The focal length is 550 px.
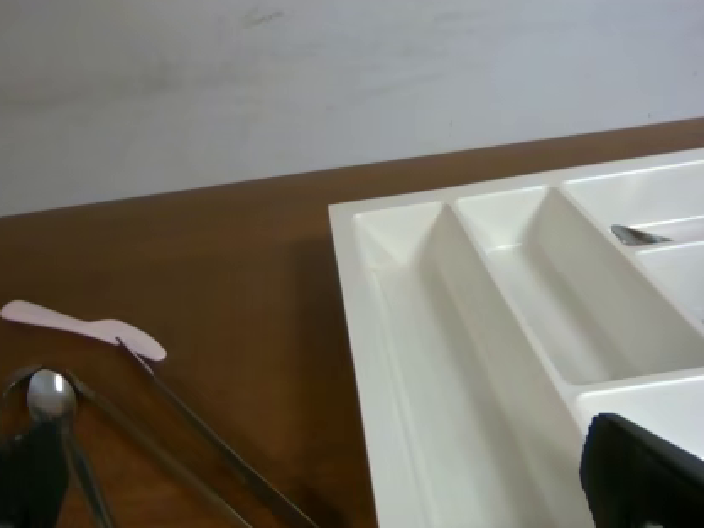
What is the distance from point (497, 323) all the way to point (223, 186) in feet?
1.28

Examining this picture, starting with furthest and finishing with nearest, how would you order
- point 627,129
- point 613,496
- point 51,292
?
point 627,129, point 51,292, point 613,496

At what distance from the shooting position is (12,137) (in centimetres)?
57.5

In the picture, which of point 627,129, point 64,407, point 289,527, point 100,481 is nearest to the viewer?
point 289,527

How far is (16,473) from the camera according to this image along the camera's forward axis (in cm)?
7.9

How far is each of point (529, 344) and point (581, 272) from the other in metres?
0.12

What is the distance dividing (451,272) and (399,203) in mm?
67

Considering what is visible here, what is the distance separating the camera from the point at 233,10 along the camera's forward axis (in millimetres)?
531

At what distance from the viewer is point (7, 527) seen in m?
0.08

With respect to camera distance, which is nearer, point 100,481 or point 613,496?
point 613,496

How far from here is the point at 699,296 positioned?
1.177 ft

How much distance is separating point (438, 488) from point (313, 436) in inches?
3.00

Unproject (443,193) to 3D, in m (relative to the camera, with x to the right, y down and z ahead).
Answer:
(0.071, -0.056, 0.432)

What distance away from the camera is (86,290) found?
1.536 ft

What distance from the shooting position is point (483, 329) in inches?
13.60

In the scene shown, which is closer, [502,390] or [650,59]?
[502,390]

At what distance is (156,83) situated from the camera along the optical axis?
0.56 m

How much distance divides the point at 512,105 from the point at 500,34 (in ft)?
0.25

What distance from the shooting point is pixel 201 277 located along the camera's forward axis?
1.527 feet

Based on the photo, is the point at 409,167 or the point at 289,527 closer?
the point at 289,527

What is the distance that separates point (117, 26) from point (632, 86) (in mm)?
544

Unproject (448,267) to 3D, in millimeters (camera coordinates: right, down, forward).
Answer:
(71, 2, 413)

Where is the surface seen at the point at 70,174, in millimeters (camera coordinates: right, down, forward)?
(-318, -101, 601)
